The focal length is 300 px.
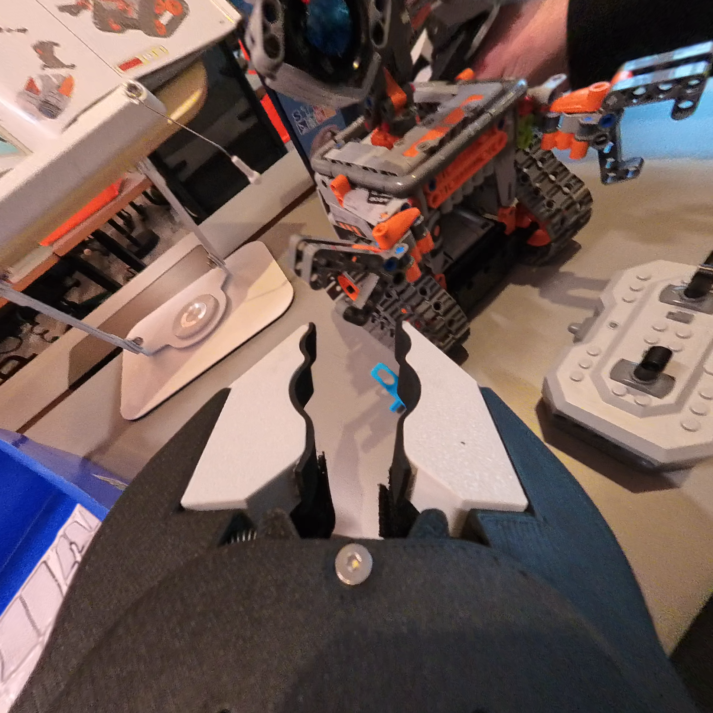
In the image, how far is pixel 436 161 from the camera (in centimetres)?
13.5

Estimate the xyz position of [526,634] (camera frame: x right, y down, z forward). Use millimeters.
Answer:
(24, 39, 42)

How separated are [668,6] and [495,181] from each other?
177 millimetres

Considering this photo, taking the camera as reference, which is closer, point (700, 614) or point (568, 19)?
point (700, 614)

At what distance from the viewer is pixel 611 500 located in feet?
0.47

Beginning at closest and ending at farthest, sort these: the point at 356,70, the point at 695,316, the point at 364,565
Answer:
the point at 364,565, the point at 356,70, the point at 695,316

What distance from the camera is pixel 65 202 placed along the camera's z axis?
21.1cm

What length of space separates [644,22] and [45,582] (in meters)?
0.60

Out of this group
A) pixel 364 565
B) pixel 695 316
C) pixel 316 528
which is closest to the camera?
pixel 364 565

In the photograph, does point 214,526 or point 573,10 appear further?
point 573,10

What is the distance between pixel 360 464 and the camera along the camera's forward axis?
0.648 ft

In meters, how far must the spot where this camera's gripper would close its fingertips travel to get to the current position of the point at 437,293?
0.06

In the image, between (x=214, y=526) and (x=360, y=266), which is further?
(x=360, y=266)

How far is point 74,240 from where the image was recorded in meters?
1.23

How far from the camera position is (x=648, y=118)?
255 mm

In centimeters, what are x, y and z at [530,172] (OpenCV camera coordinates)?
(11.0, -11.6, 19.0)

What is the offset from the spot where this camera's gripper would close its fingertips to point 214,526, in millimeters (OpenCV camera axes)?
(-28, 48, -94)

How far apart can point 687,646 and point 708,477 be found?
0.07 meters

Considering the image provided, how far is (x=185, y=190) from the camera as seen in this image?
3.899 feet

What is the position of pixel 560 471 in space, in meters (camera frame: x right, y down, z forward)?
(0.047, 0.026, 0.068)

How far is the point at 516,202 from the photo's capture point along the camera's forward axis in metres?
0.20

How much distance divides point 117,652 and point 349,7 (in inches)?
6.92

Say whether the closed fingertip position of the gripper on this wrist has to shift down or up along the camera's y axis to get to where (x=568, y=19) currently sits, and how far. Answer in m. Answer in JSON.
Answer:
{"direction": "up", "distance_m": 0.229}

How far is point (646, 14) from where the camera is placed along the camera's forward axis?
20.1 centimetres

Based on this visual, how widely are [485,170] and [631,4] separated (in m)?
0.18

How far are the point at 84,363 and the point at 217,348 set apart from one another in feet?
0.84

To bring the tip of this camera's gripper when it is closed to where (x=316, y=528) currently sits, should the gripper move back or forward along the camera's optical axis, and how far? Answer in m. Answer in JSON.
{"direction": "forward", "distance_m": 0.027}
